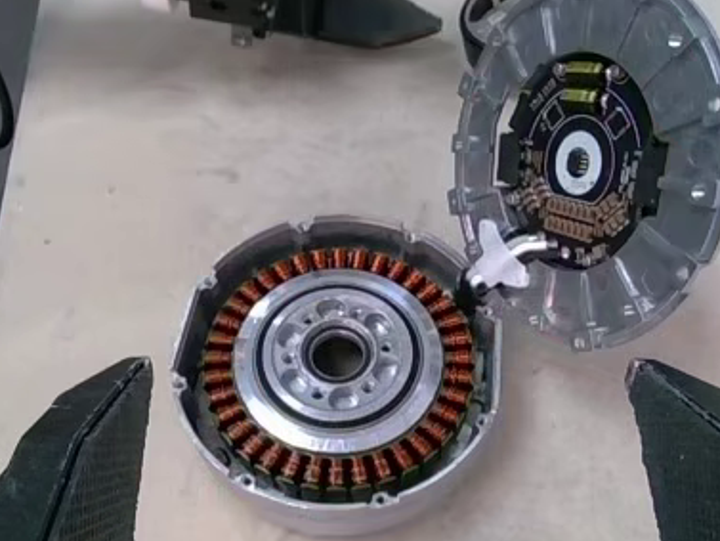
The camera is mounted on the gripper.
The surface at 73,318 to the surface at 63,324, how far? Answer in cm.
They're about 0.4 centimetres apart.
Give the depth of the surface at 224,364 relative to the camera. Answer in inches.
It's roughly 7.9 inches from the lens.
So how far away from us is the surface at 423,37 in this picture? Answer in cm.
Close to 31.0 centimetres.
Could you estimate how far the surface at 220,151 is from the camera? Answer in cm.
I'd say 28.8 centimetres.
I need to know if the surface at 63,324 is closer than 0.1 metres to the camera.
Nope.
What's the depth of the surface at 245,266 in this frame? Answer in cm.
About 21.5 centimetres.
